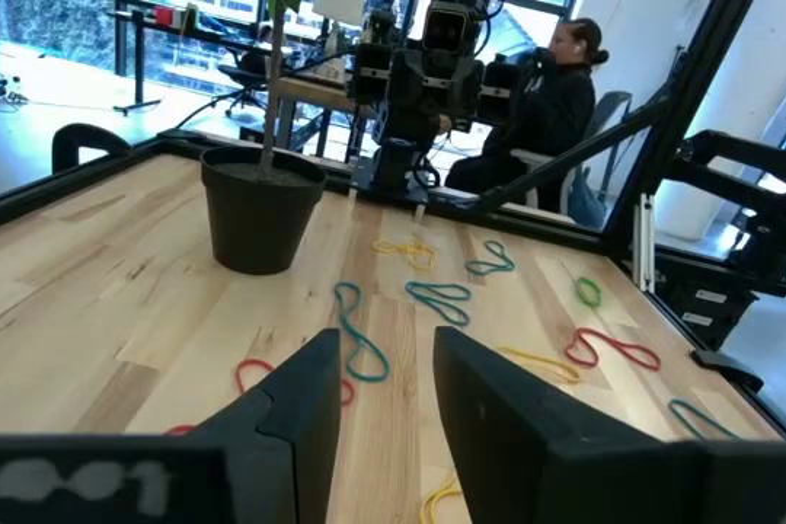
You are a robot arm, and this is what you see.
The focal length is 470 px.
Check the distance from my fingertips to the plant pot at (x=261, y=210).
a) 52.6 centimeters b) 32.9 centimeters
b
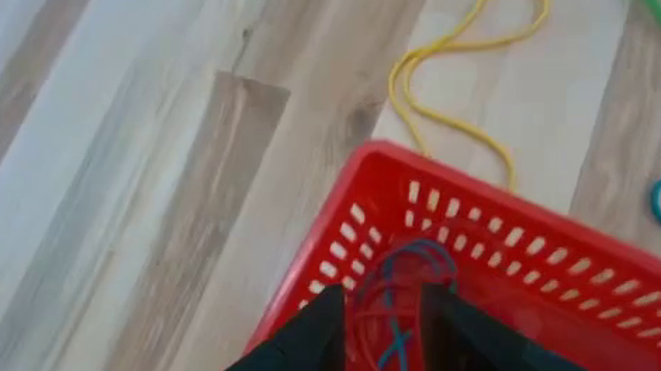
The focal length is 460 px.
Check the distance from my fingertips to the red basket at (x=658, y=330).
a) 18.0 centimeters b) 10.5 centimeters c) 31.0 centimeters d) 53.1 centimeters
b
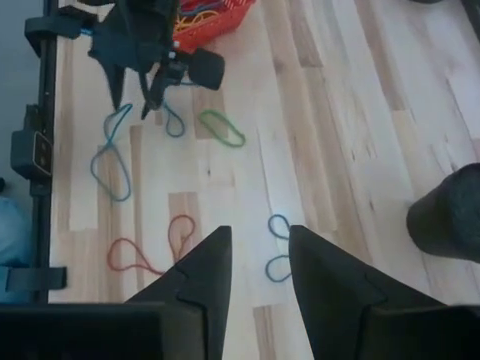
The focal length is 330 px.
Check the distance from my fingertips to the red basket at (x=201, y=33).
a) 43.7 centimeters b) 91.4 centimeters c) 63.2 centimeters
a
